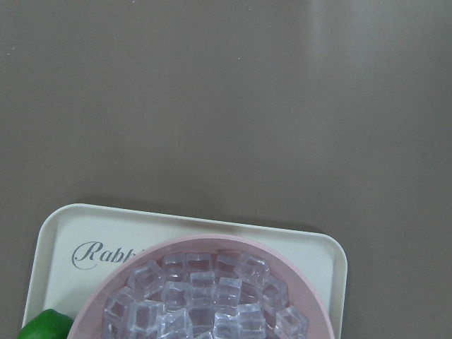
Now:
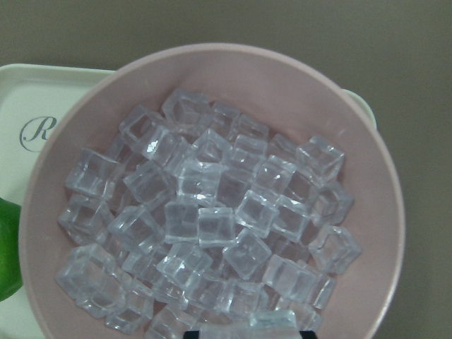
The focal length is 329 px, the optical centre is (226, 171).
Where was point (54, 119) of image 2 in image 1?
[101, 244]
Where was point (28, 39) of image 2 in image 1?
[87, 181]
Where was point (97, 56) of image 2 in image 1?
[138, 195]
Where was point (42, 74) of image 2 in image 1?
[95, 210]
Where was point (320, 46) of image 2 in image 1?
[306, 193]
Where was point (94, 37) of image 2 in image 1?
[138, 181]
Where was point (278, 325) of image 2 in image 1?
out of view
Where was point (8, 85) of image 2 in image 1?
[68, 216]
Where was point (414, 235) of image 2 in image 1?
out of view
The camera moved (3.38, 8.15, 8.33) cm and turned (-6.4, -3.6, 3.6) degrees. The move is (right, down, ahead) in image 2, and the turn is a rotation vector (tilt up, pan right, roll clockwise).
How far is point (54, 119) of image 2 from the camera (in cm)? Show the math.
In image 1: (101, 244)
Lens distortion: small
Without the rotation = (101, 244) rotated by (6.4, 3.6, -3.6) degrees = (130, 212)
Disparity in y = 212 - 119 = 93 px
Pixels from centre = 212 - 171 = 41 px
Depth = (focal length * move down - pixels from centre * move ahead) / disparity = (329 * 8.15 - 41 * 8.33) / 93 = (2681.35 - 341.53) / 93 = 2339.82 / 93 = 25.2 cm
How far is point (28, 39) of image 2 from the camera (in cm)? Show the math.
In image 1: (87, 181)
Lens distortion: small
Without the rotation = (87, 181) rotated by (6.4, 3.6, -3.6) degrees = (110, 152)
Disparity in y = 152 - 39 = 113 px
Pixels from centre = 152 - 171 = -19 px
Depth = (focal length * move down - pixels from centre * move ahead) / disparity = (329 * 8.15 - (-19) * 8.33) / 113 = (2681.35 - (-158.27)) / 113 = 2839.62 / 113 = 25.1 cm
